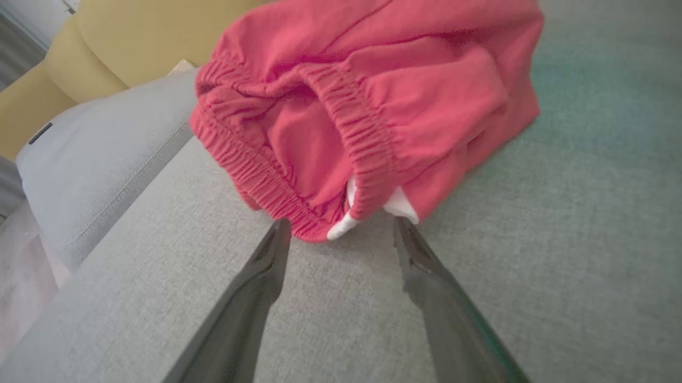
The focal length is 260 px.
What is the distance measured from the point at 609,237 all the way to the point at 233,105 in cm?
17.7

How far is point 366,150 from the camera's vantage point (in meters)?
0.102

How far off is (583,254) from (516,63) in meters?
0.091

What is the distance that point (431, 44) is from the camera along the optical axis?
0.372ft

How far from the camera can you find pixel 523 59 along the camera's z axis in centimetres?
12.0

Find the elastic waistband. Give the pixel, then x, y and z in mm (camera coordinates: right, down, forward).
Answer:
[363, 128], at (9, -30, 104)

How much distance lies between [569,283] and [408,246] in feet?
0.236

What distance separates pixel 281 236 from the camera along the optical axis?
0.094 metres

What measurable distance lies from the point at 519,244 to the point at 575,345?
0.138 feet

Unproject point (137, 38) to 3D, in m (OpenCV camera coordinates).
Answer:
(-0.663, -0.537, 0.810)

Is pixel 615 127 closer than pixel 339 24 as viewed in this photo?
No

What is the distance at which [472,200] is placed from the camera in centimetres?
13.3

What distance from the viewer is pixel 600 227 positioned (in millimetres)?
109

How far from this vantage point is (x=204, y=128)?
123 millimetres

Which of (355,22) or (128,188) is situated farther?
(128,188)

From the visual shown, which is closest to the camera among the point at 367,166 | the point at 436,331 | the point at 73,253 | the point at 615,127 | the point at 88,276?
the point at 436,331

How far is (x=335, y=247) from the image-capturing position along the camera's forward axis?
5.53 inches

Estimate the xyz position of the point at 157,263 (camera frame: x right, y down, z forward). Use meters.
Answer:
(-0.137, 0.046, 0.192)
